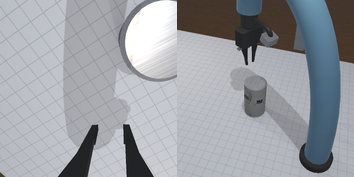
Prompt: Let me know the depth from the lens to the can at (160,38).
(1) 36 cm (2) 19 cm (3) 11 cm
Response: 3

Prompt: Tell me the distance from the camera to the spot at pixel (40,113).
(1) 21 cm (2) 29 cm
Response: 2

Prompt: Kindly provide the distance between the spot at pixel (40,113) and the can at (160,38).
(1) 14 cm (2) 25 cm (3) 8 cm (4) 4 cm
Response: 2

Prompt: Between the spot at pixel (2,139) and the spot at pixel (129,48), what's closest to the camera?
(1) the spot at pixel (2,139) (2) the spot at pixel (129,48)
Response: 2

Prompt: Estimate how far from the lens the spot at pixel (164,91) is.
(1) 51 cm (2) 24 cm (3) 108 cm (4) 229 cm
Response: 2

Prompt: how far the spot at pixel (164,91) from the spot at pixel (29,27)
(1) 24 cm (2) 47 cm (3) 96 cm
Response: 1

